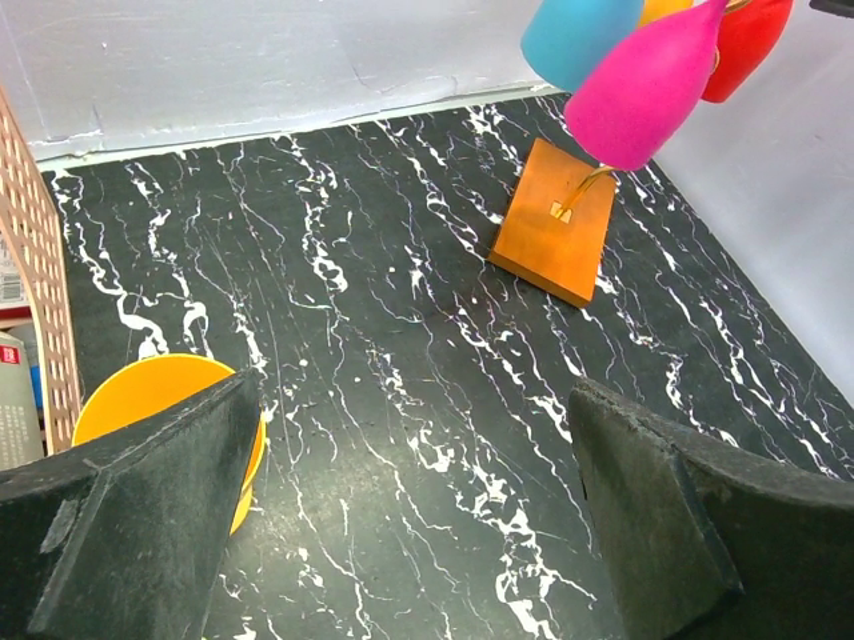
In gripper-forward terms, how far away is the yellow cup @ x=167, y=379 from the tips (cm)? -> 6.9 cm
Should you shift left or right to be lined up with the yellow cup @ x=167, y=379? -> left
